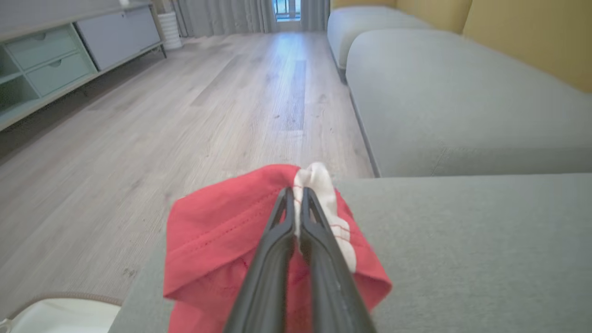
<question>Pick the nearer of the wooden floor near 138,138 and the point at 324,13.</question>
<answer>The wooden floor near 138,138.</answer>
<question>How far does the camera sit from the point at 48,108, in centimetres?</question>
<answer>150.2 centimetres.</answer>
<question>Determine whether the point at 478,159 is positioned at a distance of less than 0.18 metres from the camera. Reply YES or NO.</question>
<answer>NO.</answer>
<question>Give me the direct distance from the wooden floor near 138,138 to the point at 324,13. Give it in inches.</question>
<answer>111.3 inches.</answer>
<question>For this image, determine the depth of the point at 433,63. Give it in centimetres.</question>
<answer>72.0 centimetres.</answer>
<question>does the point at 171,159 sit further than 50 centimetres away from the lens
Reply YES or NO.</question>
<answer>YES.</answer>
